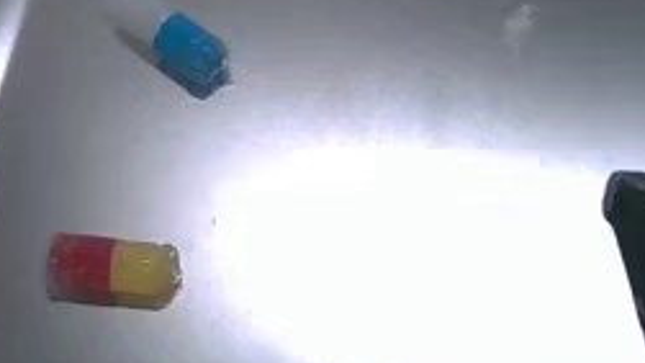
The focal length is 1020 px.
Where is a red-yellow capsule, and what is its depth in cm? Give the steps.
Position in the image: (114, 266)
Edges: (46, 265), (182, 279)
Span in the image = √((182 - 46)² + (279 - 265)²) = 137 px
True span ≈ 2.1 cm
Distance = focal length · true span / span in the image = 1020 · 2.1 / 137 = 15.6 cm
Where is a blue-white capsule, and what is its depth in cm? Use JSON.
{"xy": [168, 39], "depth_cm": 16.7}
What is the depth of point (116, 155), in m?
0.164
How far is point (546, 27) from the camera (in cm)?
17.0
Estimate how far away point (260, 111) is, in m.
0.166
